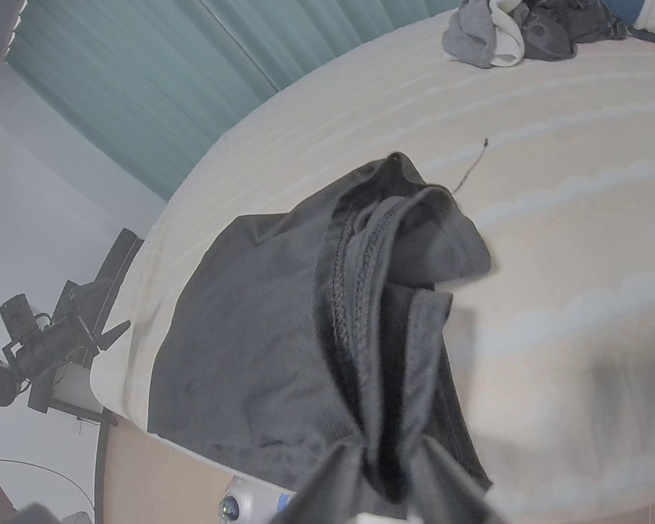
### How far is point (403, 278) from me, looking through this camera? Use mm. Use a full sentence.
Point (403, 278) sits 141 mm from the camera.

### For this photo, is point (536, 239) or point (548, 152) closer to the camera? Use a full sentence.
Between point (548, 152) and point (536, 239), the nearer to the camera turns out to be point (536, 239).

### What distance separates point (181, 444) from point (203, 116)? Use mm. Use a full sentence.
Taking depth into account, point (181, 444) and point (203, 116) are 2100 mm apart.

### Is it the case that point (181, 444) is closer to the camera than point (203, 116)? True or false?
true

